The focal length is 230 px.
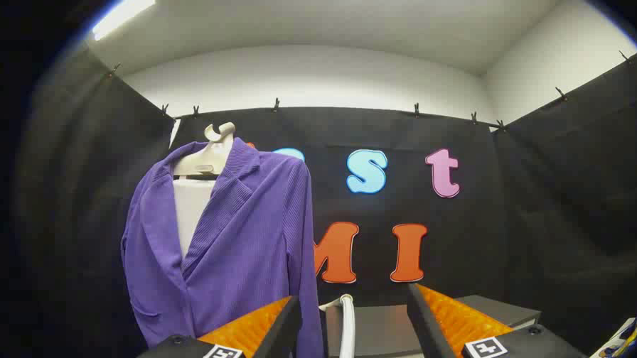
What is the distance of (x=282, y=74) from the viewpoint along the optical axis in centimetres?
215.8

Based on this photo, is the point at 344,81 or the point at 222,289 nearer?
the point at 222,289

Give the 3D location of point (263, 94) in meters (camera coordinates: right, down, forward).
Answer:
(-0.551, -0.929, 2.070)

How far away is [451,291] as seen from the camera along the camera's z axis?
860mm

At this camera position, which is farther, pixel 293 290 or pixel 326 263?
pixel 326 263

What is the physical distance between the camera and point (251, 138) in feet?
4.13

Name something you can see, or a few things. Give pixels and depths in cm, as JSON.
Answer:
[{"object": "purple jacket", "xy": [237, 250], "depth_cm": 36.8}]

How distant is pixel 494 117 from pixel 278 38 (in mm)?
2617

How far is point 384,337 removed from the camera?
14.93 inches

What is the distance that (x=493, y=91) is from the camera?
1864 mm

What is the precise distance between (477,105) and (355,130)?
177.4cm

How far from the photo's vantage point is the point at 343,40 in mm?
2187

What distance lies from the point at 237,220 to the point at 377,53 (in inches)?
105.24

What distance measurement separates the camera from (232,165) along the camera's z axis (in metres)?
0.43

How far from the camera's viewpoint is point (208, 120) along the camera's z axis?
1355 millimetres

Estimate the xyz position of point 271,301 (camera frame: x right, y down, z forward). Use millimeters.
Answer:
(-86, 224, 325)

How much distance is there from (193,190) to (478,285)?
126.5 centimetres

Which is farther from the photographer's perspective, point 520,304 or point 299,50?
point 299,50
